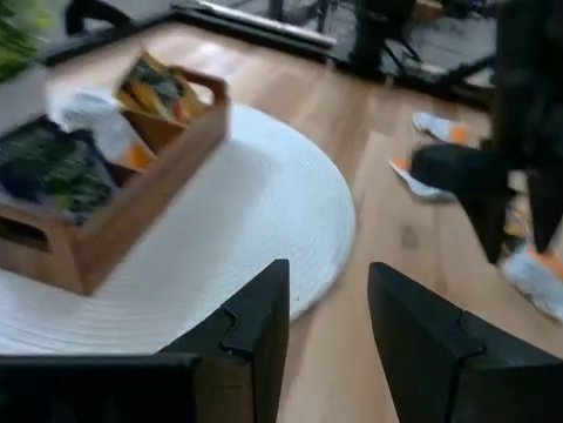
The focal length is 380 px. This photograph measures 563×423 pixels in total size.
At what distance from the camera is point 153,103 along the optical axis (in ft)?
1.181

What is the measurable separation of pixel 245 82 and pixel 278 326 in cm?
55.5

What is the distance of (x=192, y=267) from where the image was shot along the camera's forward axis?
11.61 inches

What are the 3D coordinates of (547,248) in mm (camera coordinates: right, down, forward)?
(235, 33, 320)

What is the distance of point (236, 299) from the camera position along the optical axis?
3.13 inches

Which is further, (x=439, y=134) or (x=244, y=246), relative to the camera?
(x=439, y=134)

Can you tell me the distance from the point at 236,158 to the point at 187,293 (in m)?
0.186

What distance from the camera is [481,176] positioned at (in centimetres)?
27.7

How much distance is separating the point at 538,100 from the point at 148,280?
309mm

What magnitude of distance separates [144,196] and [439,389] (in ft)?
0.887

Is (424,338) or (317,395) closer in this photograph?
(424,338)

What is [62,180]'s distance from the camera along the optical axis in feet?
0.834

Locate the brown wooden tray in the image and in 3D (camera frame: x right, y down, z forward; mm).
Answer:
[100, 223], at (-117, 8, 251)

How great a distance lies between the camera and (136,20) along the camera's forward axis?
64.4 centimetres

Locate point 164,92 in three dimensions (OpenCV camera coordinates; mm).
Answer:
(-113, -116, 376)

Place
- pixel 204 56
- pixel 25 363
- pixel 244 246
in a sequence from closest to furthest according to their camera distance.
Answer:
1. pixel 25 363
2. pixel 244 246
3. pixel 204 56

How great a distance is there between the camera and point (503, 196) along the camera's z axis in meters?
0.277

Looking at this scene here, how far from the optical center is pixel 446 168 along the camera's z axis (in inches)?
10.81
